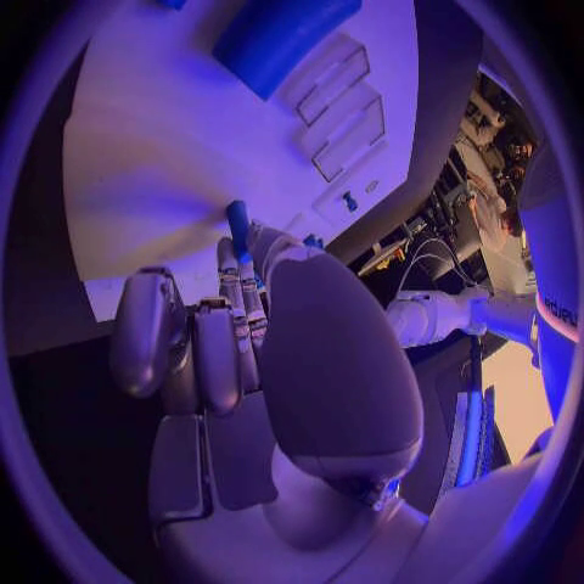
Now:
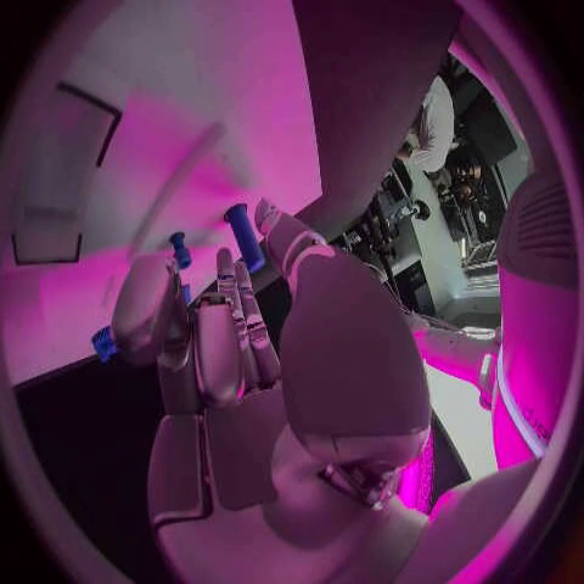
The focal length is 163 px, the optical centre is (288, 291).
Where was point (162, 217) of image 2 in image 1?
[347, 180]
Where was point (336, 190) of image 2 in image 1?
[412, 178]
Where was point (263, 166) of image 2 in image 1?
[387, 162]
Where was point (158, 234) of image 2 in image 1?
[339, 190]
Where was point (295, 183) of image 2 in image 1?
[395, 173]
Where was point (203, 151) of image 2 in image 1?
[373, 152]
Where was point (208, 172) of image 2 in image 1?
[371, 162]
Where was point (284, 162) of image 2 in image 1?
[395, 160]
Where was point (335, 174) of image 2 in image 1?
[413, 167]
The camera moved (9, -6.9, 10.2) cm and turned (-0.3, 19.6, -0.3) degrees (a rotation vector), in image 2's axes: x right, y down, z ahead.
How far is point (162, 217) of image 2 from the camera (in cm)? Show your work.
Same point in image 1: (347, 180)
Lens distortion: too large to triangulate
Estimated depth ~ 8.1 cm
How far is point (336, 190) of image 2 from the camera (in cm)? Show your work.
Same point in image 1: (412, 178)
Lens distortion: too large to triangulate
Estimated depth ~ 21.8 cm
